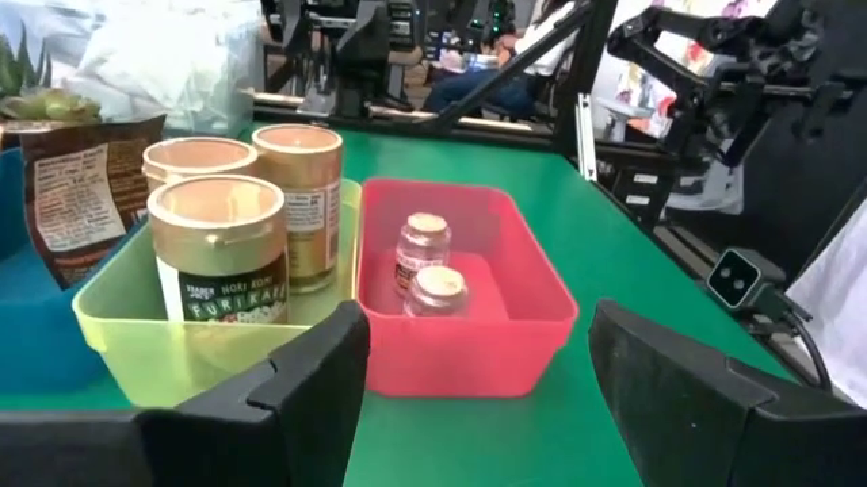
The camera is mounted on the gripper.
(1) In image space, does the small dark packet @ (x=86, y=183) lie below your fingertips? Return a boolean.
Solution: False
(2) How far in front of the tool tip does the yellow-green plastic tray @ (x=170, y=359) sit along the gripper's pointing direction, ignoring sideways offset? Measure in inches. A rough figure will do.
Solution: 3 in
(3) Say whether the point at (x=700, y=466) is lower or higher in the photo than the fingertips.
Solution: Lower
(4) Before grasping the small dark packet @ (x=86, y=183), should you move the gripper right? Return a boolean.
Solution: False
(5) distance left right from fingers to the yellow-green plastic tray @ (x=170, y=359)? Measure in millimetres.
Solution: Left by 144 mm
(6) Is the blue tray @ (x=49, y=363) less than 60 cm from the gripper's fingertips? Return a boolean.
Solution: True
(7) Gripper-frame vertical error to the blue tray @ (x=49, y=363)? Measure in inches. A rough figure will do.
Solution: Down by 3 in
